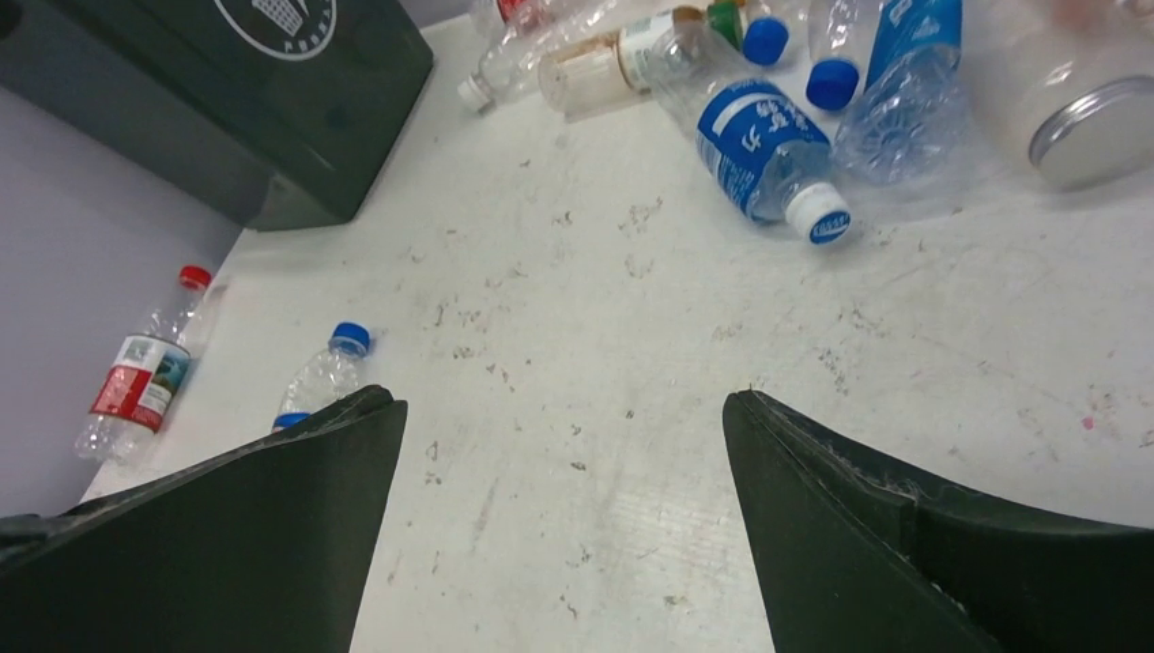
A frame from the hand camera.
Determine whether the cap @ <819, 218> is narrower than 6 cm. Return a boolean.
True
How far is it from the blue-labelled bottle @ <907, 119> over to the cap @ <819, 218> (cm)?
About 6.6 cm apart.
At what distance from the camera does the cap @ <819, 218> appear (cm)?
Looks like 31.9 cm.
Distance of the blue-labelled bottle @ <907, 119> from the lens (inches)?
Depth: 12.0 in.
